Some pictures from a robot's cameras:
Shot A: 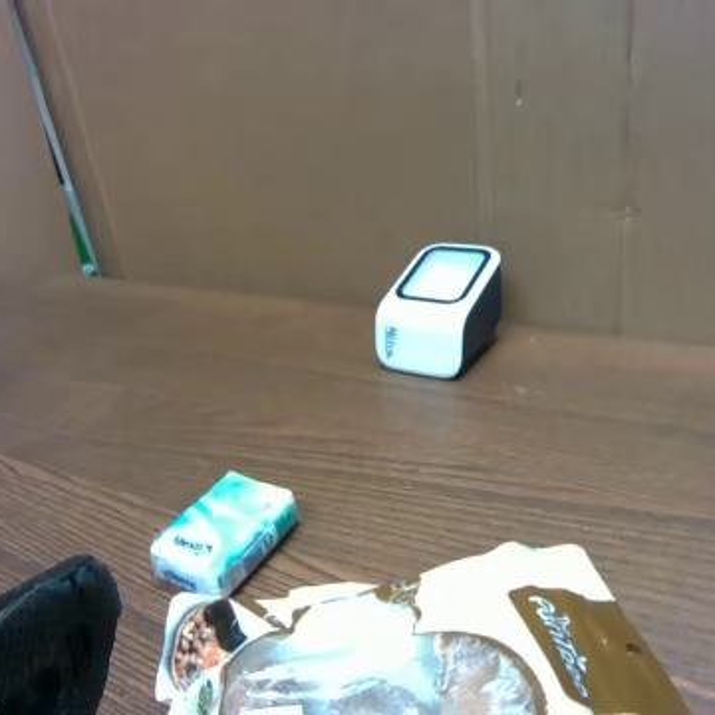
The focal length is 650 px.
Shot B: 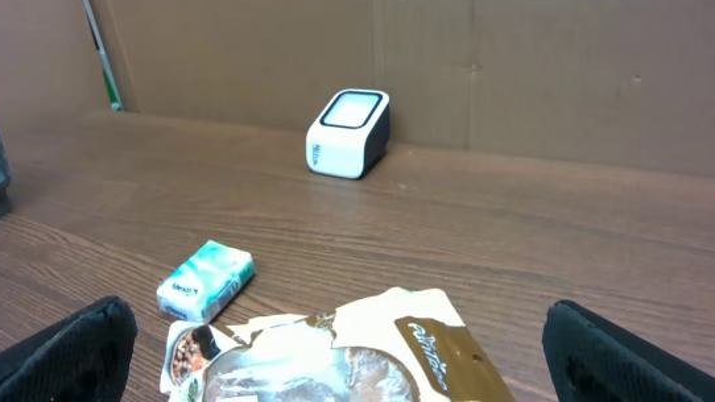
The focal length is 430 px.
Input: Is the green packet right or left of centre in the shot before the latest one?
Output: left
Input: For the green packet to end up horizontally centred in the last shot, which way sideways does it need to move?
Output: right
